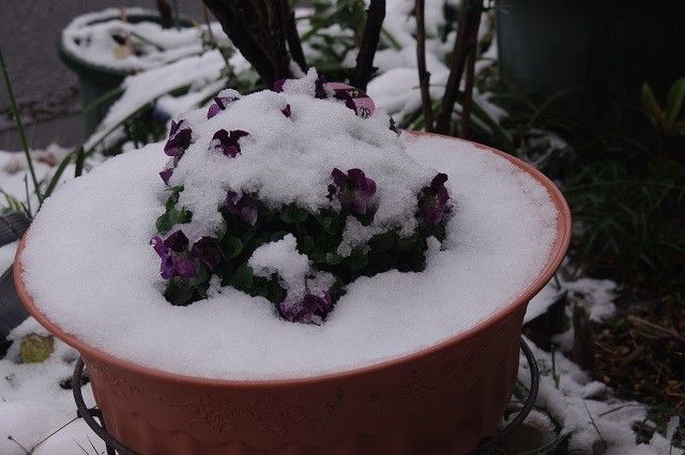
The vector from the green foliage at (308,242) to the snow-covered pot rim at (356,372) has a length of 0.112 metres.
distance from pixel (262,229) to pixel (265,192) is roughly 0.029 metres
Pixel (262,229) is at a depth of 0.775 metres.
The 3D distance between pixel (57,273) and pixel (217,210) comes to 0.117 metres.
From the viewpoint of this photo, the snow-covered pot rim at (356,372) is 0.685 metres away.
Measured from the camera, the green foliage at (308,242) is 0.762 metres away.
